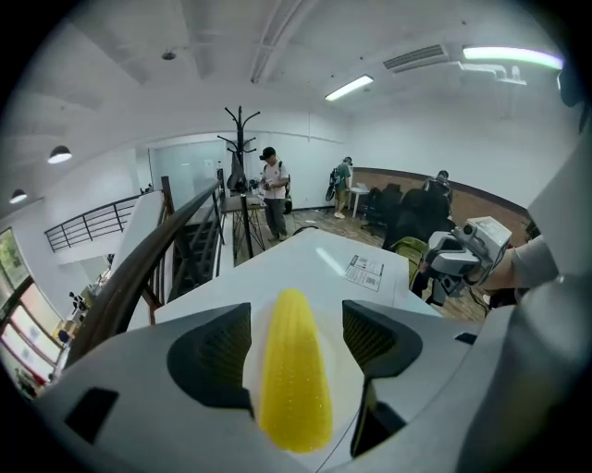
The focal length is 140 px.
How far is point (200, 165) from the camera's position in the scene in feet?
11.12

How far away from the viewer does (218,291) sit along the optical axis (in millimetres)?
200

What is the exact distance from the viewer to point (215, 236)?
6.349 feet

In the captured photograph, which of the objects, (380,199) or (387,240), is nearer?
(387,240)

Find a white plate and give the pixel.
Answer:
(339, 375)

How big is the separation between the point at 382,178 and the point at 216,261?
3.97 m

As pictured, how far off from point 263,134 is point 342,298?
381.6 cm

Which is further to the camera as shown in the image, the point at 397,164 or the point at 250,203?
the point at 397,164

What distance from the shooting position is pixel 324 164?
3.81 metres

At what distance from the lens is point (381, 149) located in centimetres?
287.6

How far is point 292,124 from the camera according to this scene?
2.98m

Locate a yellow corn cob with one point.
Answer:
(294, 369)

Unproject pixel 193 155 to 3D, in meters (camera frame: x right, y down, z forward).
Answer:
(-2.988, -2.316, 3.179)

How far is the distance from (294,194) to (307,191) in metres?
0.41

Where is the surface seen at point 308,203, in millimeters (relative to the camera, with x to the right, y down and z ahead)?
(346, -965, 4170)

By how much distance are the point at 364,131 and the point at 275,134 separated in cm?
242.9

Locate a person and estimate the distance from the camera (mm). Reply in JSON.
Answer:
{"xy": [273, 194], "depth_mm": 2118}

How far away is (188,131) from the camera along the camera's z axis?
2.23 meters

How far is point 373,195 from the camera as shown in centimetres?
334.2
